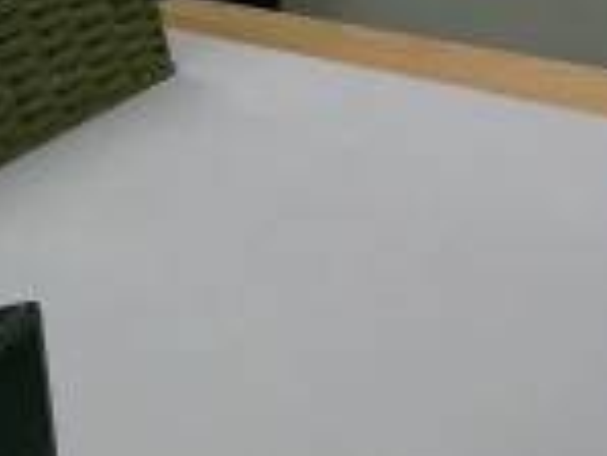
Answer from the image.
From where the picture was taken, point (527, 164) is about 437 millimetres away.
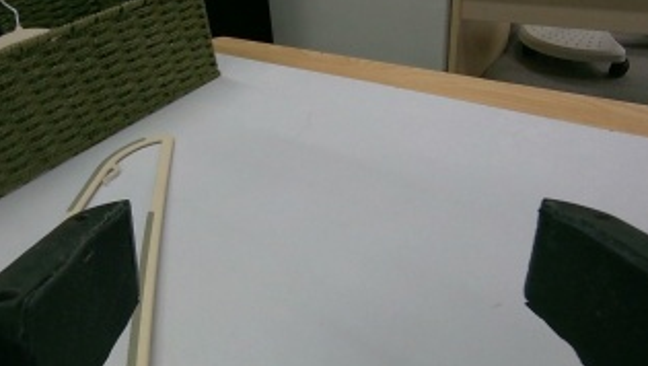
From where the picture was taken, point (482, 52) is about 1735 millimetres away.
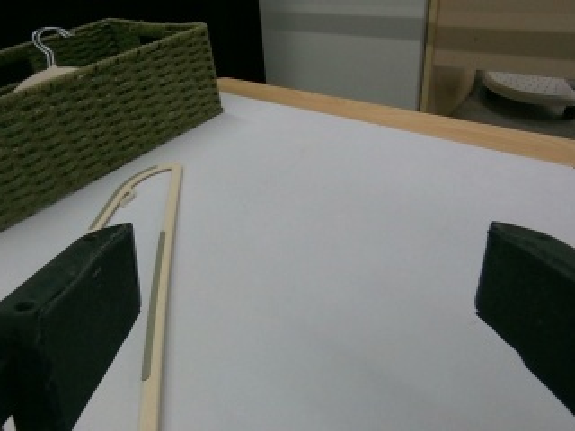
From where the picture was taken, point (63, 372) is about 64 millimetres away.
